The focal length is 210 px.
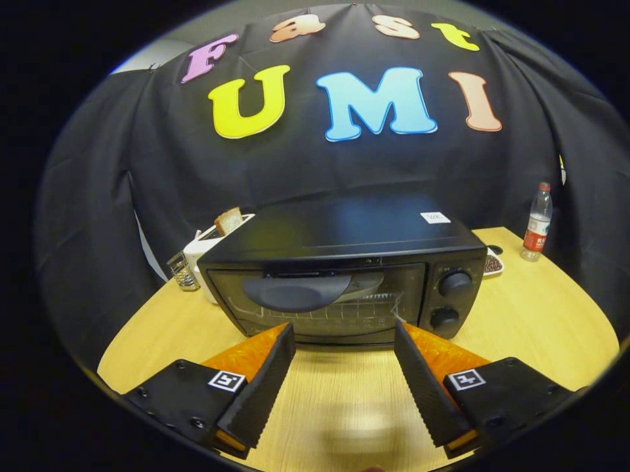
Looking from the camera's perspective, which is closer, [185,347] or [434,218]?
[434,218]

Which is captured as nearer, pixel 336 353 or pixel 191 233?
pixel 336 353

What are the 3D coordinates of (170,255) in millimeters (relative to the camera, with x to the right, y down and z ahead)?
(-640, 85, 782)

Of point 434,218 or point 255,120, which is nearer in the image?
point 434,218

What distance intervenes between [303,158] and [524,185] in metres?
0.818

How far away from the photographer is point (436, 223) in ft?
0.725

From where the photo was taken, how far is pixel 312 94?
0.564 meters

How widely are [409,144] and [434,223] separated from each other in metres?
0.499

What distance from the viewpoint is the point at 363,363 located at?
232mm

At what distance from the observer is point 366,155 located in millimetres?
619

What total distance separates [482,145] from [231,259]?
81.8cm

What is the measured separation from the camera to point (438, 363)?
0.077 m

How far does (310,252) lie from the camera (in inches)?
8.09

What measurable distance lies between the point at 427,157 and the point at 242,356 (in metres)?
0.724

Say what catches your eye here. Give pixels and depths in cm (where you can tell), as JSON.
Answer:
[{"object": "round wooden table", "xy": [527, 328]}, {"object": "small glass", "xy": [184, 272]}, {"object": "dark handle", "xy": [296, 292]}, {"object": "plastic bottle", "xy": [537, 223]}, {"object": "black toaster oven", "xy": [343, 275], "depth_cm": 19.4}, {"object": "small dish", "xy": [493, 263], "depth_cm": 32.5}]

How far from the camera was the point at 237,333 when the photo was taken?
0.336 meters

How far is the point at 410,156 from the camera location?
1.939 ft

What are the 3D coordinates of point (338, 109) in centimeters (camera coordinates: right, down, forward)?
(5.5, -46.7, 57.3)
